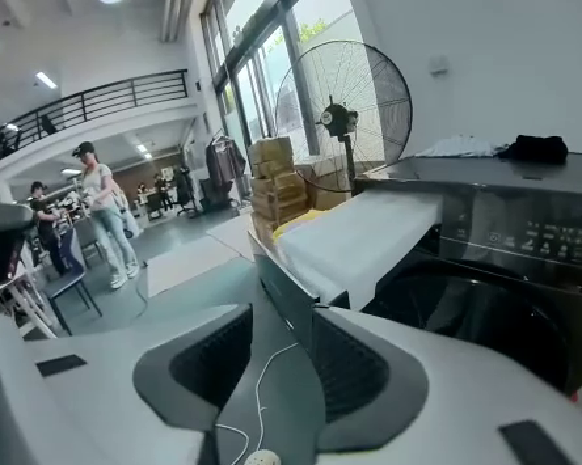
> Which has the larger depth value, pixel <270, 126> or the drawer at <368, 228>?
pixel <270, 126>
> Which is closer to the camera if you compare the standing fan at <344, 109> and pixel <157, 42>?
standing fan at <344, 109>
> What is the distance between the camera and pixel <319, 62> (centimetres)?
80
> Need the farther of pixel <224, 265> and pixel <215, 45> from the camera.
pixel <215, 45>
> How far is it from the drawer at <368, 228> over to the standing fan at <344, 109> (centimetres)?
87
> For this photo, is pixel <178, 204> or pixel <186, 220> closer to the camera?
pixel <186, 220>
